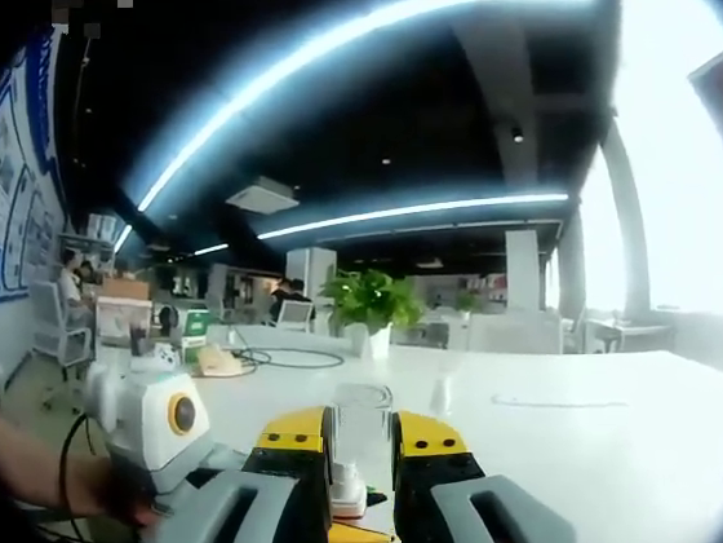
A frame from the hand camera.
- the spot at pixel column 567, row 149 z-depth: 2.218 m
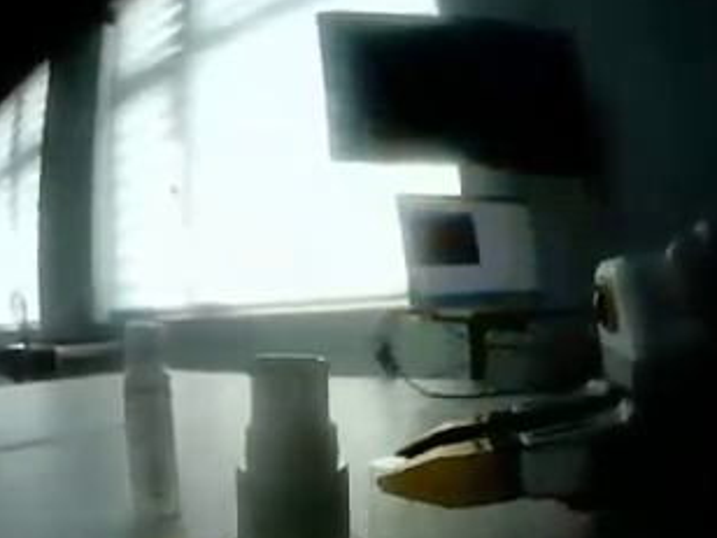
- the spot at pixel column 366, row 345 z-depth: 1.405 m
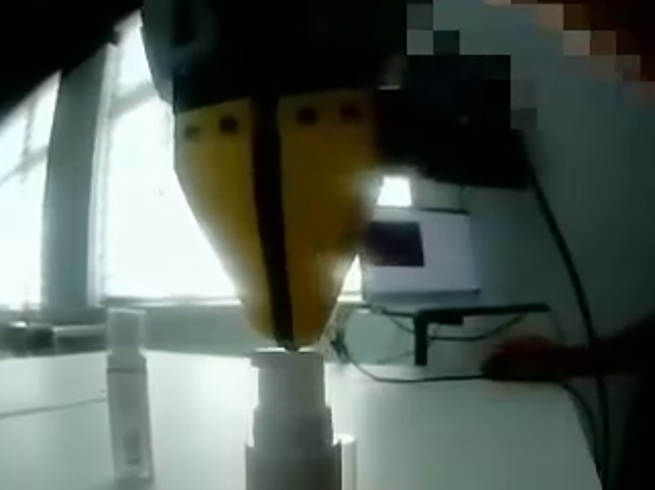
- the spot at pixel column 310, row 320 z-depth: 0.094 m
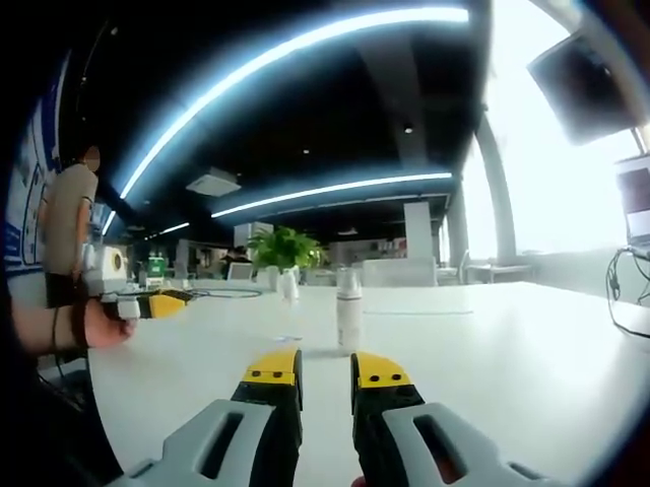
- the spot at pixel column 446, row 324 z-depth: 0.385 m
